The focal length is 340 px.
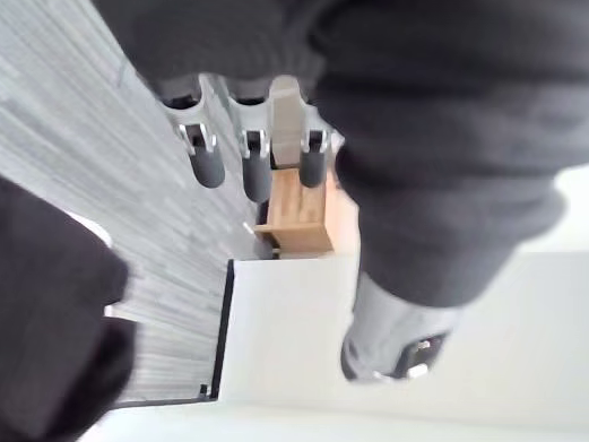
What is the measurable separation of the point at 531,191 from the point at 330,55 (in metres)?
0.042

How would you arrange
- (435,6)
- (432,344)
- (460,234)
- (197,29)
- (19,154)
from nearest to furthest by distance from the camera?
(435,6), (197,29), (460,234), (432,344), (19,154)

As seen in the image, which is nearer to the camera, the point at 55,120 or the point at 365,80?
the point at 365,80

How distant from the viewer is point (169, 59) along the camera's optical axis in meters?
0.072

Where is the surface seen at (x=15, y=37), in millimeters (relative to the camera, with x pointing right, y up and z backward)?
(-604, 394, -761)

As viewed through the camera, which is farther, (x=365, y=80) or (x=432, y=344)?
(x=432, y=344)

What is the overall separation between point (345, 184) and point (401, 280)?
4.2cm

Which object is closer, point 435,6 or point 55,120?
point 435,6

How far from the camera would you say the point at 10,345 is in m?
0.160

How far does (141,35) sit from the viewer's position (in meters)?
0.068

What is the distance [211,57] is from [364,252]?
0.076 metres

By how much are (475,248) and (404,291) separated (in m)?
0.032

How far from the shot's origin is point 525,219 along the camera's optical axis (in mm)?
67

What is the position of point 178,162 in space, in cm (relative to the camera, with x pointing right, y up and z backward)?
(-39.2, 19.6, -116.7)

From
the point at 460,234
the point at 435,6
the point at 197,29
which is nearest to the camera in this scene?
the point at 435,6

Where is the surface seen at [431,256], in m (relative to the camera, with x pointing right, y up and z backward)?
(0.040, -0.010, -0.099)

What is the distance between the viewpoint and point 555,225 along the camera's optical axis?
69 millimetres

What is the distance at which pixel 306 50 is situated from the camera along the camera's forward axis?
0.057 m

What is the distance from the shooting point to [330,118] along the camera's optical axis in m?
0.063

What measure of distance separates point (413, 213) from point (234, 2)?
48 millimetres

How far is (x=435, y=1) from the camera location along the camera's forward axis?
0.042 metres

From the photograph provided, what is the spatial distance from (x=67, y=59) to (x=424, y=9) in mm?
1065

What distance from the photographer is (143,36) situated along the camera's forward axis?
2.69 inches
